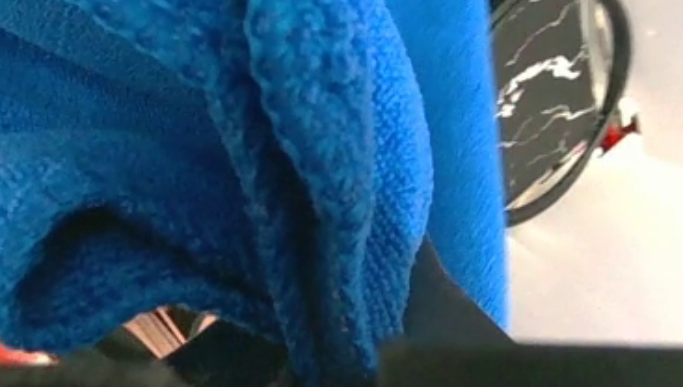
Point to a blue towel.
(x=214, y=26)

